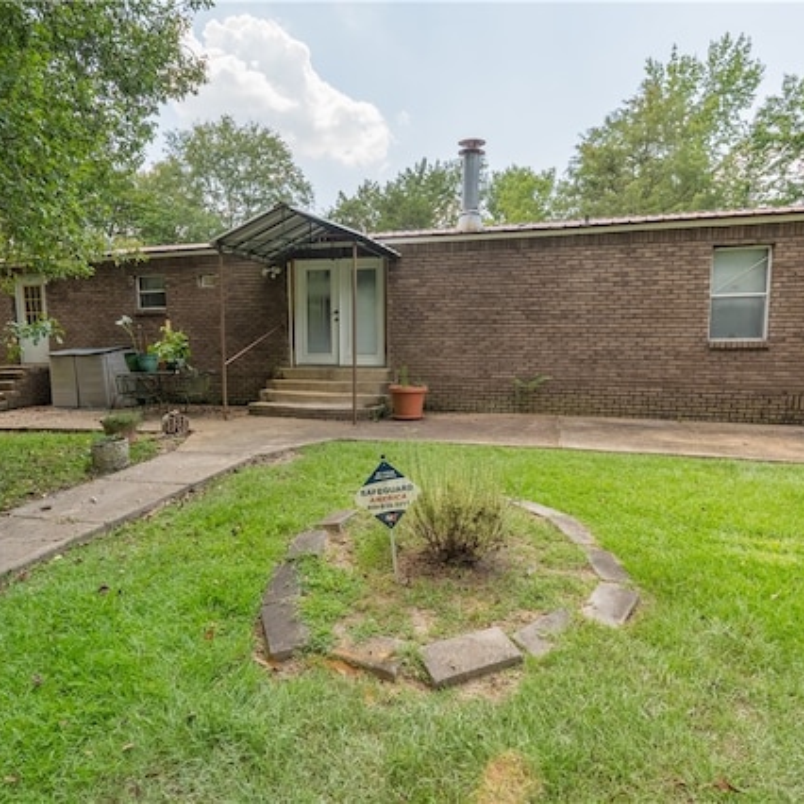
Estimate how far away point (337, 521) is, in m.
3.418
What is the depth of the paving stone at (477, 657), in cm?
203.1
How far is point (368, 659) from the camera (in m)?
2.064
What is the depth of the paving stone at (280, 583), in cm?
263.1
